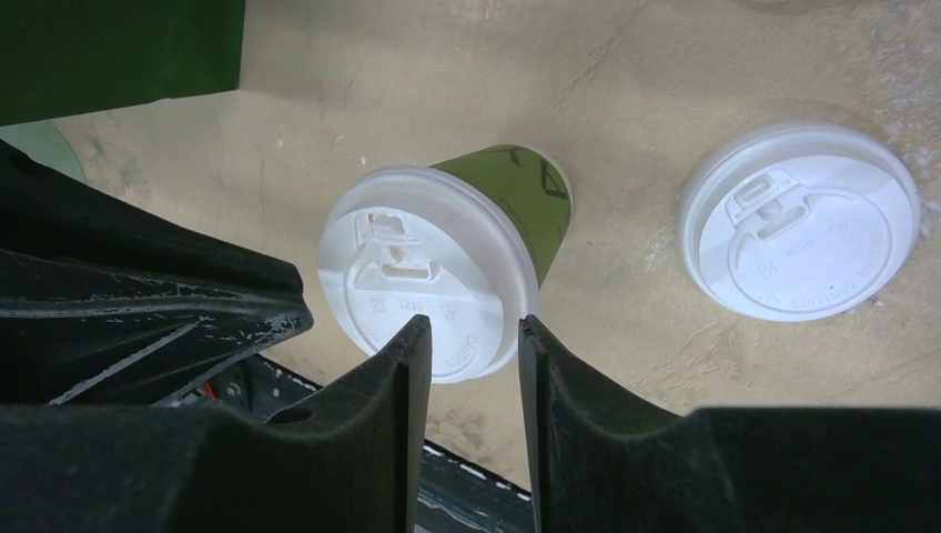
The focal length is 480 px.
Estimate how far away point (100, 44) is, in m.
0.237
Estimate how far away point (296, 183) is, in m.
0.346
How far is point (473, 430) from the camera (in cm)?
38.3
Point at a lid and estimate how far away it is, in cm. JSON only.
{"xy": [798, 219], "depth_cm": 19.8}
